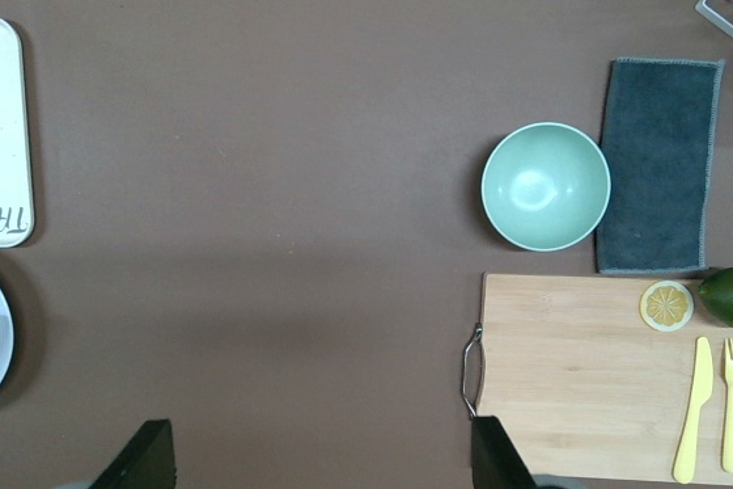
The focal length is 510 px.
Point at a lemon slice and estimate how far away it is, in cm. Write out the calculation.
Position in the image: (666, 304)
Endpoints: (640, 306), (693, 306)
Size in the image = 693 - 640 = 53 px
Actual size ≈ 5.8 cm
Depth = focal length * actual size / size in the image = 510 * 5.8 / 53 = 55.8 cm
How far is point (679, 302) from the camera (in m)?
0.57
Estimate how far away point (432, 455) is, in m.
0.61
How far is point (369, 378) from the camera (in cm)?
60.4
